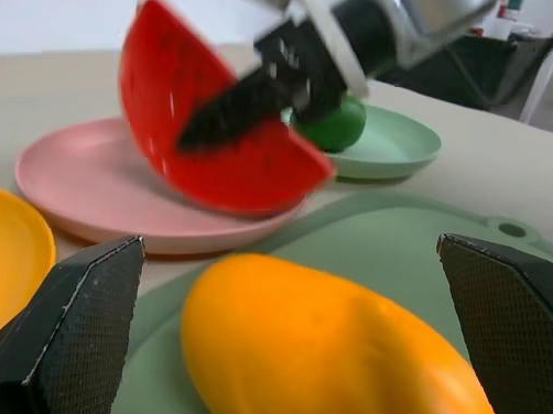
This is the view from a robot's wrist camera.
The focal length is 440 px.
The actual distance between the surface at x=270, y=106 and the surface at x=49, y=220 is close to five inches.
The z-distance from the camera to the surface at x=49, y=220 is nine inches.
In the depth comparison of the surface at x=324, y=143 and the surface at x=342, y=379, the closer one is the surface at x=342, y=379.
